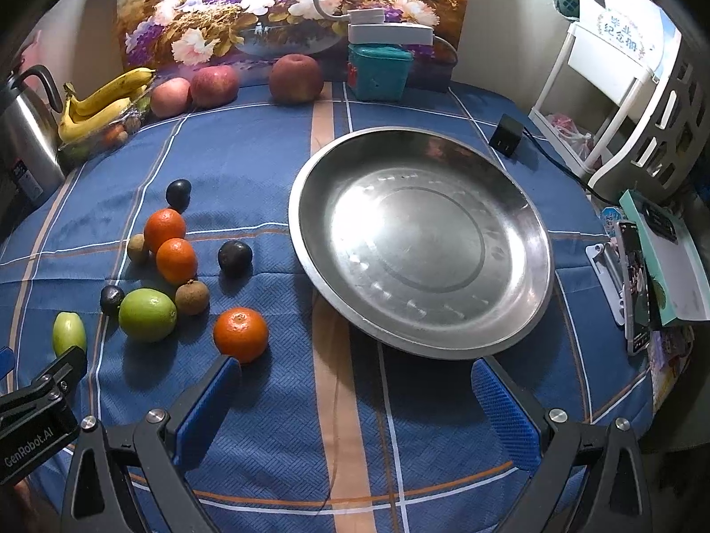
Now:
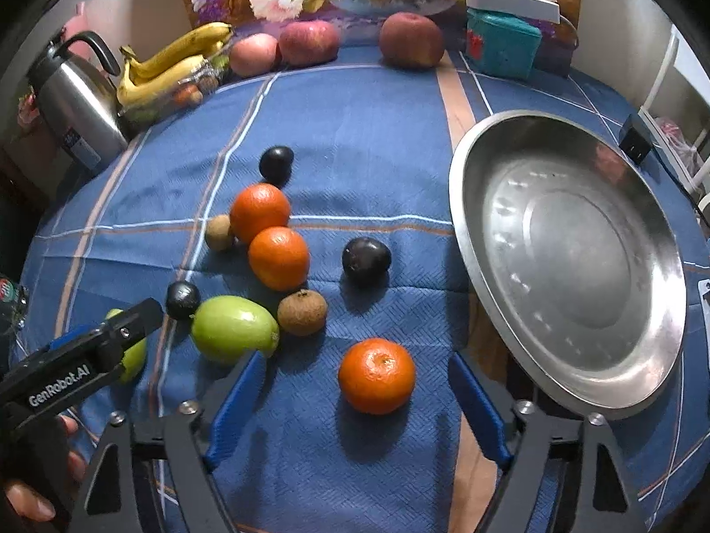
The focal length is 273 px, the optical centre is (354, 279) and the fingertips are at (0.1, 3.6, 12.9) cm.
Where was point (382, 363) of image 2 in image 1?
[238, 320]
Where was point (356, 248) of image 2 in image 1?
[225, 248]
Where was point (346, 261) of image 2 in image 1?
[219, 258]
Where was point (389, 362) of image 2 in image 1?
[243, 319]
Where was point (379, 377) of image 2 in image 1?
[236, 330]
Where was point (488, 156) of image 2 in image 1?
[333, 170]
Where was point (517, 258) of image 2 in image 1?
[356, 244]
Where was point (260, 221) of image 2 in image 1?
[164, 235]
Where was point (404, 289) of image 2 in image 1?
[262, 274]
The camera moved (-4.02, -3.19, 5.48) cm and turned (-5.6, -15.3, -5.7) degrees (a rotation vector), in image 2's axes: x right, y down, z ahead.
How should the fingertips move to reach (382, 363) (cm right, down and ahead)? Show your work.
In image 1: (238, 320)
Lens distortion: small
With the camera's turn undone = (238, 320) rotated by (5.6, 15.3, 5.7) degrees = (316, 284)
Shift in y = 284 - 363 = -79 px
Pixels from centre = 284 - 279 = 5 px
Depth = (focal length * move down - pixels from centre * move ahead) / shift = (273 * (-3.19) - 5 * 5.48) / (-79) = (-870.87 - 27.4) / (-79) = -898.27 / (-79) = 11.4 cm
Right of the camera = (x - centre x) * depth / focal length = (382 - 354) * 11.4 / 273 = 1.2 cm
Down from the camera = (y - centre y) * depth / focal length = (363 - 279) * 11.4 / 273 = 3.5 cm
From the fingertips = (right, down, depth) - fingertips = (1.2, 3.5, 11.4) - (0.1, 3.6, 12.9) = (1.1, -0.1, -1.5) cm
If I closed now, would that point be between the fingertips? yes
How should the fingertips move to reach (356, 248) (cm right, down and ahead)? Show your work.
In image 1: (225, 248)
Lens distortion: too large to triangulate
Depth: about 14.2 cm
Right of the camera = (x - centre x) * depth / focal length = (356 - 354) * 14.2 / 273 = 0.1 cm
Down from the camera = (y - centre y) * depth / focal length = (248 - 279) * 14.2 / 273 = -1.6 cm
From the fingertips = (right, down, depth) - fingertips = (0.1, -1.6, 14.2) - (0.1, 3.6, 12.9) = (0.0, -5.2, 1.3) cm
If I closed now, would that point be between the fingertips? no
